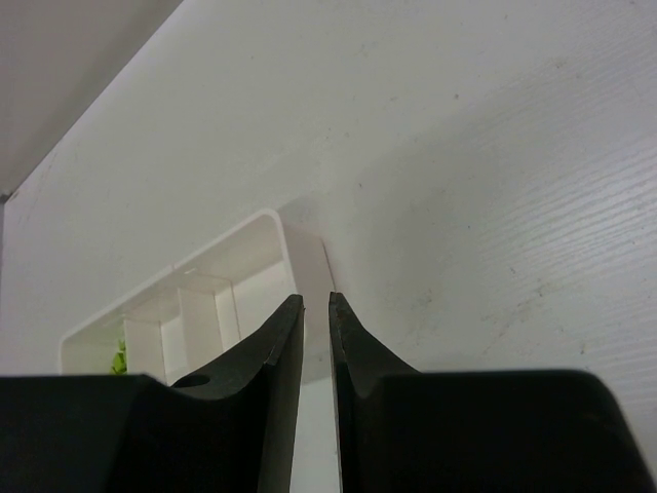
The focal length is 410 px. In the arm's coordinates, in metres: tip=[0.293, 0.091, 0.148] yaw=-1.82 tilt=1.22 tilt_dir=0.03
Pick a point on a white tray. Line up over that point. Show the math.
White tray: pixel (208, 300)
Going straight down, the gripper lands at: (445, 321)
Gap right in the image: about -0.206 m
Gap up in the image: about 0.027 m
Image right, in the arm's axes = (cos(yaw), sin(yaw)) = (cos(-1.82), sin(-1.82)) = (-0.247, -0.969)
Image up, in the arm's axes = (-sin(yaw), cos(yaw)) = (0.969, -0.247)
Move = gap right * image right + gap up * image up = -0.206 * (-0.247, -0.969) + 0.027 * (0.969, -0.247) = (0.077, 0.193) m
New position = tip + move = (0.293, 0.091) + (0.077, 0.193) = (0.370, 0.284) m
Distance to move = sqrt(0.077^2 + 0.193^2) = 0.208 m
Lined up to begin with (within 0.02 m)? 0.208 >= 0.02, so no
